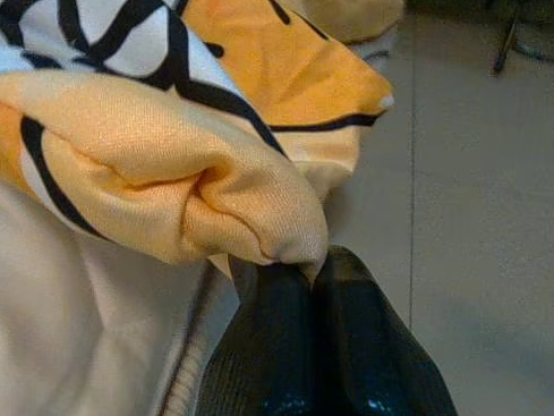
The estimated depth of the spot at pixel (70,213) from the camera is 87 millimetres.
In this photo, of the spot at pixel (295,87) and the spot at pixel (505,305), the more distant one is the spot at pixel (505,305).
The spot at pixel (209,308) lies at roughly 226 millimetres from the camera.
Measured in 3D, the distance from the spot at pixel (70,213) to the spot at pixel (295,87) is 154 millimetres.
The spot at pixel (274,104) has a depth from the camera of 219 millimetres.
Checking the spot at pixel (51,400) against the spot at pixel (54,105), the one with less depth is the spot at pixel (54,105).
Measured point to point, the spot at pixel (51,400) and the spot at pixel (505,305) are 896 millimetres apart.
